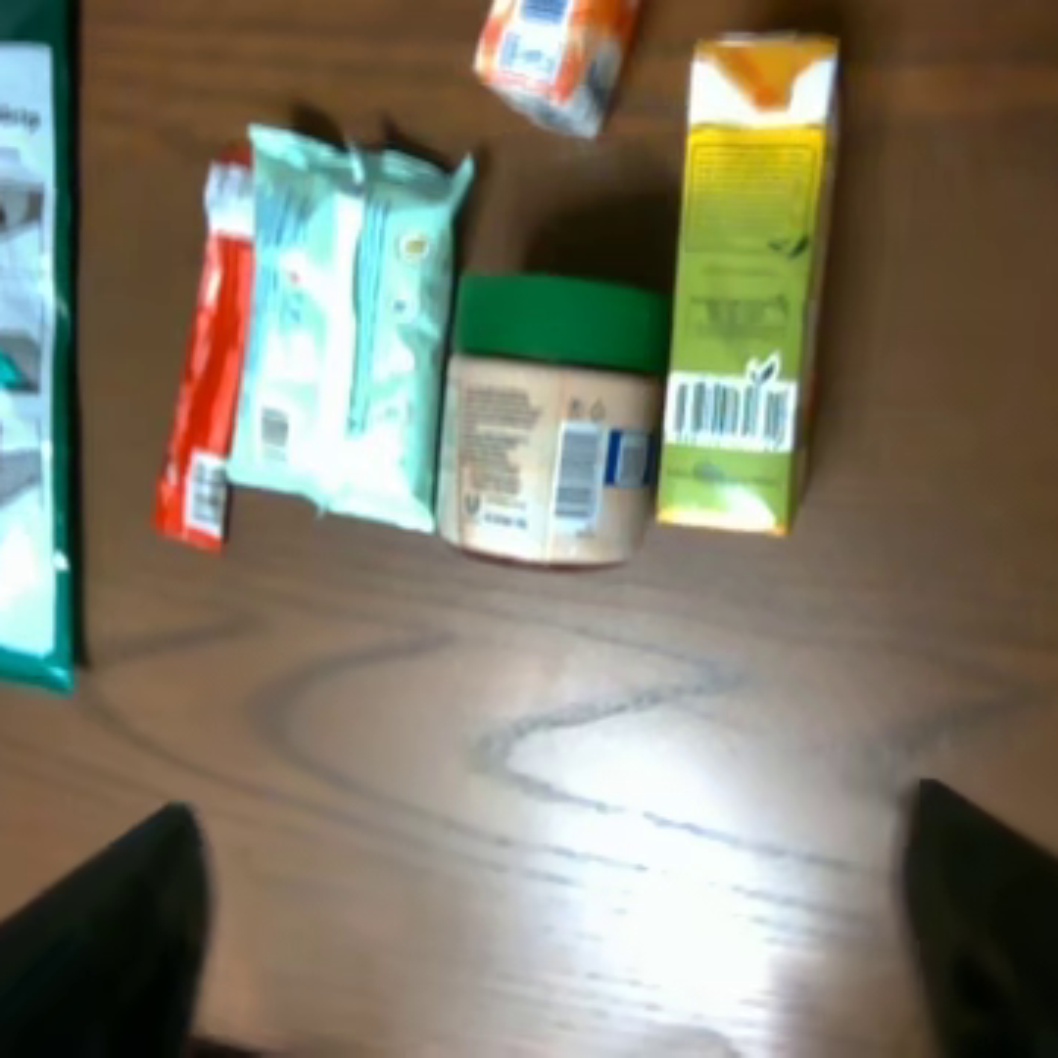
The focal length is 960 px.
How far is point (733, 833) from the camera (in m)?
0.340
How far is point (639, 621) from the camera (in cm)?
33.8
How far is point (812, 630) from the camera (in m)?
0.321
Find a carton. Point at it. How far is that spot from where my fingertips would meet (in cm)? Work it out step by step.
Where the fingertips would meet: pixel (532, 875), depth: about 9.5 cm
Carton: pixel (745, 280), depth: about 25.4 cm
Ahead = object depth - fingertip depth = 25.4 - 9.5 = 15.9 cm
Right of the fingertips: about 5.6 cm
Down from the fingertips: about -10.0 cm
Total distance = sqrt(ahead^2 + right^2 + down^2) = sqrt(15.9^2 + 5.6^2 + (-10.0)^2) = 19.6 cm
